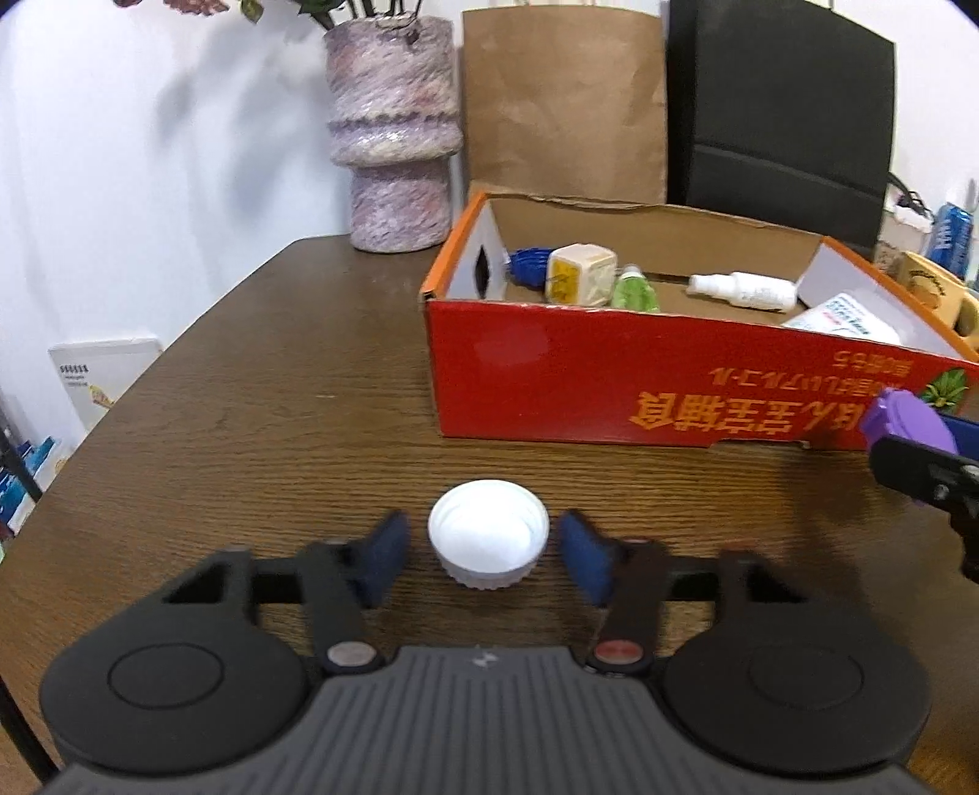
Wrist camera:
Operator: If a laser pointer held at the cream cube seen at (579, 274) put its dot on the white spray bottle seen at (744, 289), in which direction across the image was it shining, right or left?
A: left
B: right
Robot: B
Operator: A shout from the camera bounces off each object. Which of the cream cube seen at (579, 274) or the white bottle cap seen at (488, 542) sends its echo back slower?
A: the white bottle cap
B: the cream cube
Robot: B
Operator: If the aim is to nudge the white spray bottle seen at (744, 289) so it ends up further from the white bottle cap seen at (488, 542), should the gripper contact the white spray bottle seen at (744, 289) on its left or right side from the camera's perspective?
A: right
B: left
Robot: B
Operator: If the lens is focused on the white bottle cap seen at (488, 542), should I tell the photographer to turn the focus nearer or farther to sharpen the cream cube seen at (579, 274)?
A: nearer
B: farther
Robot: B
